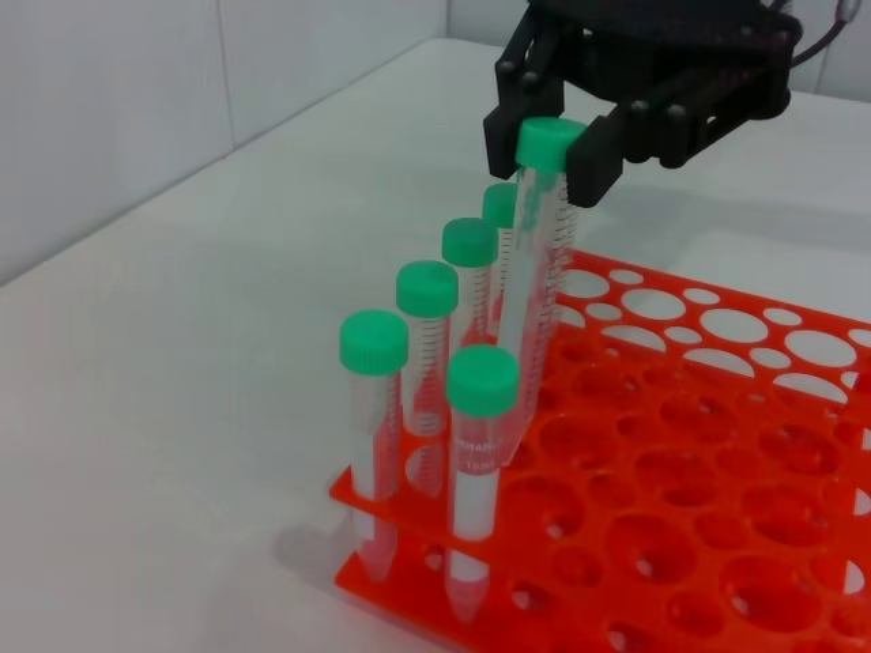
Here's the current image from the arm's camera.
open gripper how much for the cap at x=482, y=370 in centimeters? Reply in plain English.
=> Somewhere near 2.0 centimeters.
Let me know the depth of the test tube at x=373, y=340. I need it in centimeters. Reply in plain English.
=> 24.1 centimeters or so.
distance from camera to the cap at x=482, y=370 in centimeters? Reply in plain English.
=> Roughly 23.0 centimeters.
